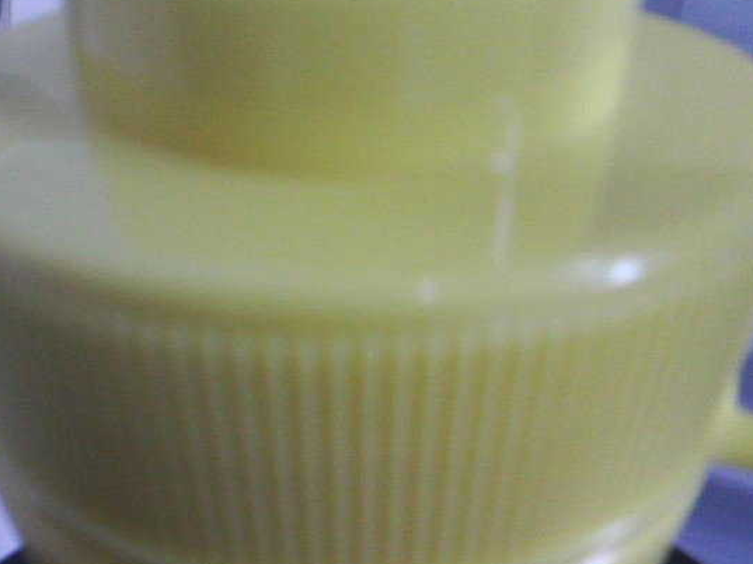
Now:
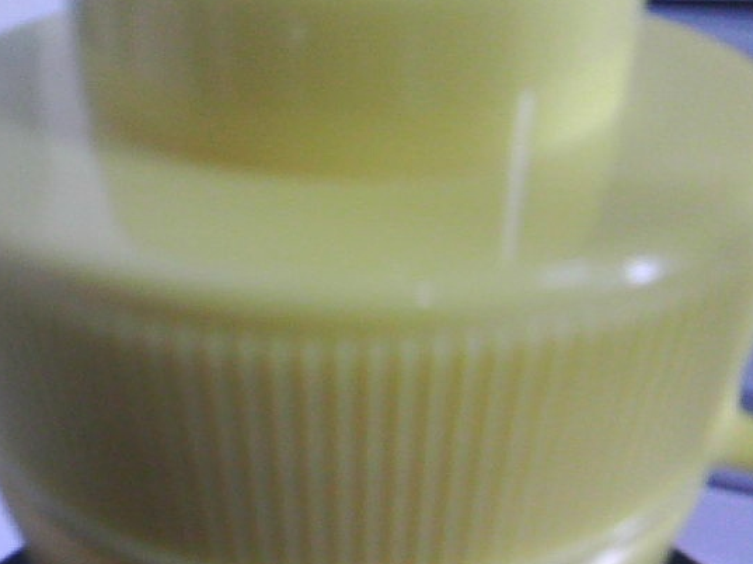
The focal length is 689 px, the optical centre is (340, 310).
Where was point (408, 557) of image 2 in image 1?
moved
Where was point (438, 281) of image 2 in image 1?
moved
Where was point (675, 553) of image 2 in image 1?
on the gripper
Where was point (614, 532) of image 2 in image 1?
moved
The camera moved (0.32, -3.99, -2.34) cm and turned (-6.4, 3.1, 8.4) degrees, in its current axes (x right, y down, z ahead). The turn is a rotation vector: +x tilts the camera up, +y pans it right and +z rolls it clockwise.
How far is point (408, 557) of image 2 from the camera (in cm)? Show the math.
In image 1: it moved, so can't triangulate
Depth by eye ≈ 7.5 cm
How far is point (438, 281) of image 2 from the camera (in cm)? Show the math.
In image 1: it moved, so can't triangulate
Depth by eye ≈ 6.1 cm
